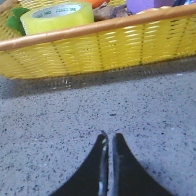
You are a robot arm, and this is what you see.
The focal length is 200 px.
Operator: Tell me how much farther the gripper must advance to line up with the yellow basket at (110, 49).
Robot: 12.1cm.
